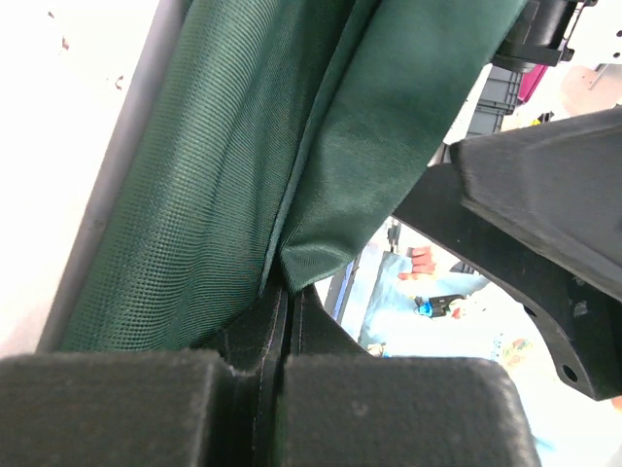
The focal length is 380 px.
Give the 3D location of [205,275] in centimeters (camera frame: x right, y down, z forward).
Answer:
(-2.5, 0.9, 8.6)

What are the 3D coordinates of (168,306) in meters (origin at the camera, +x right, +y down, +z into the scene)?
(-0.027, 0.013, 0.070)

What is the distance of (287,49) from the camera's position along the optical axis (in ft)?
0.299

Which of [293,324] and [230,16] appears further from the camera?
[293,324]

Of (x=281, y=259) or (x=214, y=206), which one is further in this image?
(x=281, y=259)

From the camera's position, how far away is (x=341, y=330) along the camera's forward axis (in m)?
0.092

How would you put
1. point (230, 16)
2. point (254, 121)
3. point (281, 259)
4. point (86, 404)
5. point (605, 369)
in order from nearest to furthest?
1. point (86, 404)
2. point (230, 16)
3. point (254, 121)
4. point (281, 259)
5. point (605, 369)

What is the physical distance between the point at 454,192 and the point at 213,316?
9.2 centimetres

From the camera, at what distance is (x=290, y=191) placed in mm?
113

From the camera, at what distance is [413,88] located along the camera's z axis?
10.4cm

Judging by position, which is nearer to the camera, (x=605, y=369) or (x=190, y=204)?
(x=190, y=204)

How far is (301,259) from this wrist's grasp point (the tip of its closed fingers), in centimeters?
2.9

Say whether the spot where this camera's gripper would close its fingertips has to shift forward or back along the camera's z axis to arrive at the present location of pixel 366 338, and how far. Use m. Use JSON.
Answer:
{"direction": "forward", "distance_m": 0.827}

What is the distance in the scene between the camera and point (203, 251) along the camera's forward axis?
8.2cm

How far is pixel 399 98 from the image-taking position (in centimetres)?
10.6

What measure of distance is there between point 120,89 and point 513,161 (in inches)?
2.76

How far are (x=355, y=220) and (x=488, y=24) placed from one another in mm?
62

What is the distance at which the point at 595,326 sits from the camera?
0.465ft

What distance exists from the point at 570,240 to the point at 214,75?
7.4cm

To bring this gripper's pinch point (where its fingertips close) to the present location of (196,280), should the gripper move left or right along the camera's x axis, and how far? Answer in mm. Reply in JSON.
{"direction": "left", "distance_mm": 19}

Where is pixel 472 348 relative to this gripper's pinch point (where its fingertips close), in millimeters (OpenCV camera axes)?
(390, 248, 763)

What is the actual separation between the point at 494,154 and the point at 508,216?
13mm

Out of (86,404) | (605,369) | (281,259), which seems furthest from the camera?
(605,369)

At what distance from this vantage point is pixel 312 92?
106 mm

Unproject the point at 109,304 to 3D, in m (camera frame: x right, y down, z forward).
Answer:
(-0.032, 0.010, 0.059)

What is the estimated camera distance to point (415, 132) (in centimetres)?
10.9

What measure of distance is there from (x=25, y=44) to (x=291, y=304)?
0.087m
